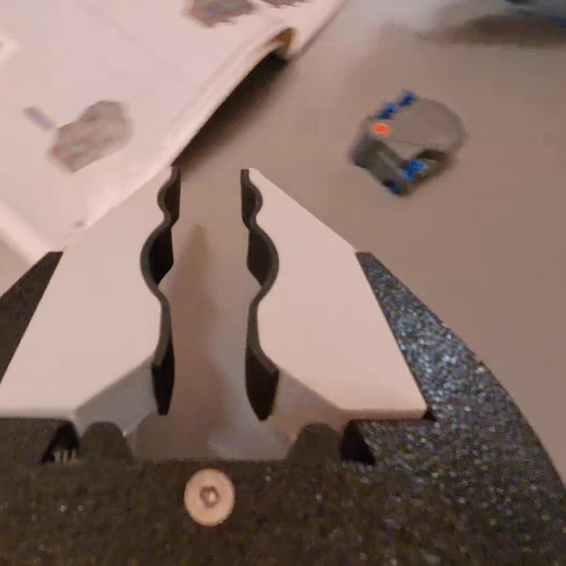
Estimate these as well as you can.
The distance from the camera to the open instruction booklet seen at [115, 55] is 7in.
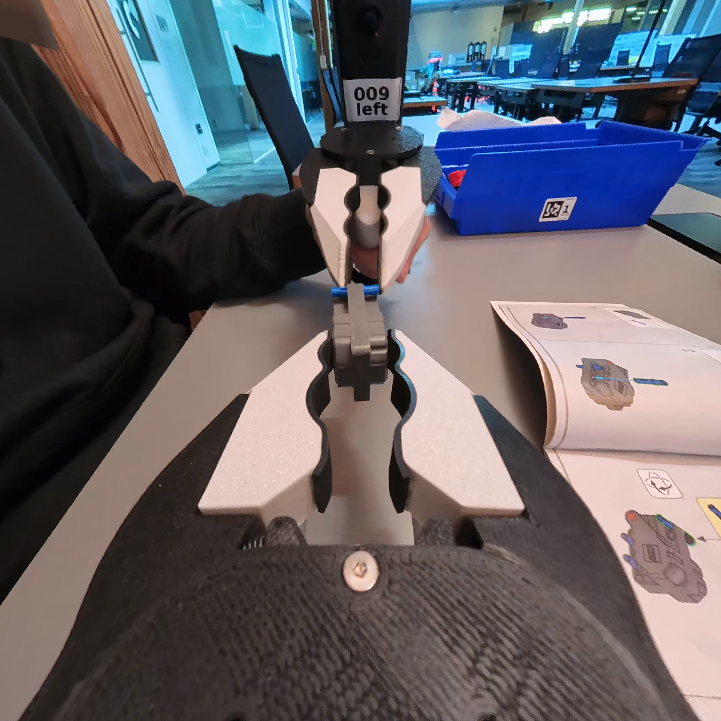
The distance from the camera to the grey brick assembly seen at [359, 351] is 5in.
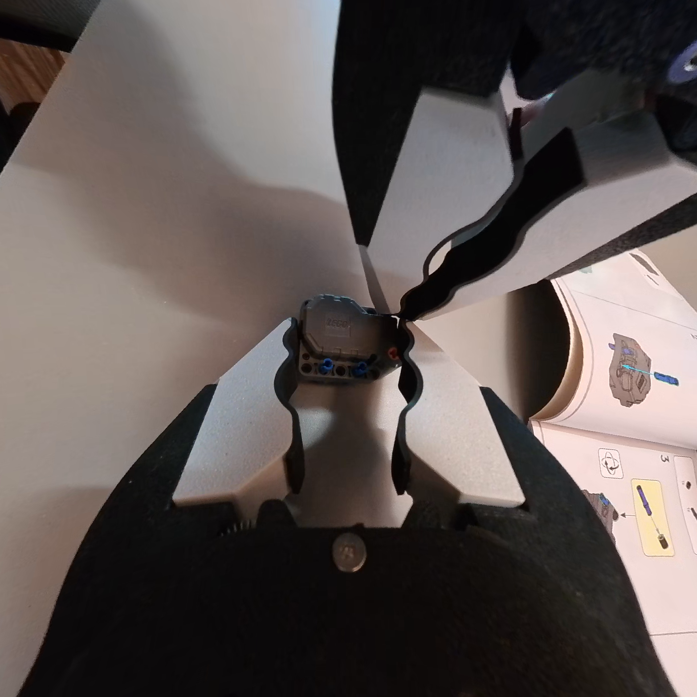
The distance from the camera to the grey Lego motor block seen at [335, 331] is 5in.
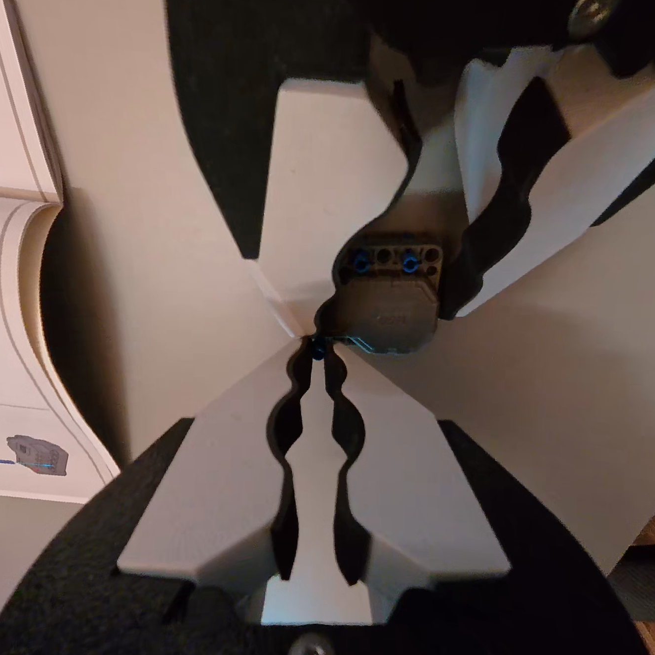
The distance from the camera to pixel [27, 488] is 8in.
